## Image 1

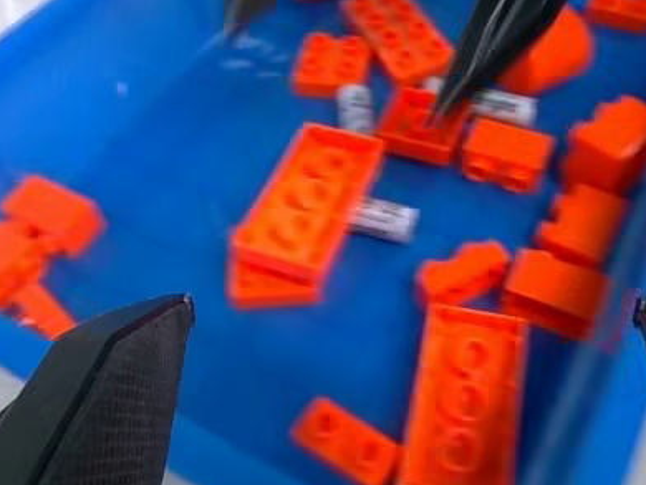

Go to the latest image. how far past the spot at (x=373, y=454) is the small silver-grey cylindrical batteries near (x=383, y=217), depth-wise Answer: around 5.1 cm
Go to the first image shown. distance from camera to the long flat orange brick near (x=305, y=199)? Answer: around 23.0 cm
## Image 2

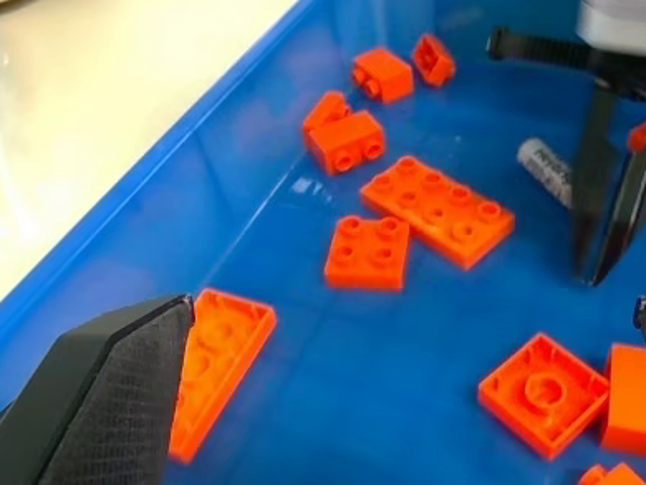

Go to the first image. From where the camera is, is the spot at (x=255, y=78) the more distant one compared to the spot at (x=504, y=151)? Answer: yes
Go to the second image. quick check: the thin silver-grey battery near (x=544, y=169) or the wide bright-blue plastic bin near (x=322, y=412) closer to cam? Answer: the wide bright-blue plastic bin
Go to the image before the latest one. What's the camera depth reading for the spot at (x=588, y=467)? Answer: around 12.9 cm
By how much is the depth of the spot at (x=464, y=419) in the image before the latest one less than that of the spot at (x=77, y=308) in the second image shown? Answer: 3.4 cm
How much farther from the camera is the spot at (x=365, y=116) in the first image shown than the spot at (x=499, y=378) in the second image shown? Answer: 5.4 cm
